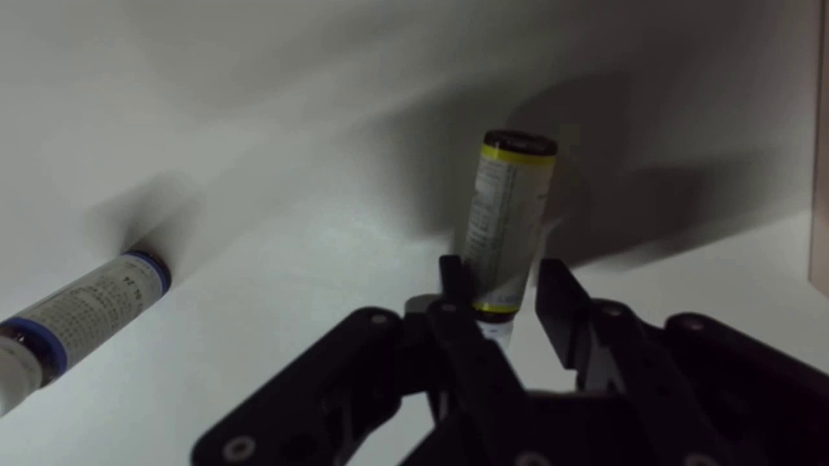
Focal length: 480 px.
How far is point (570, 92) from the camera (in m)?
0.159
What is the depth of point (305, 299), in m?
0.197
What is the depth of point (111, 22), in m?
0.165
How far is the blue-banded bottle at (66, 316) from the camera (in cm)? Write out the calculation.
Physical size ≈ 2.4 cm
Endpoints: (51, 294), (91, 353)
Apparent size = √((91 − 51)² + (353 − 294)²) = 71 px
Depth = focal length × physical size / apparent size = 480 × 2.4 / 71 = 16.2 cm
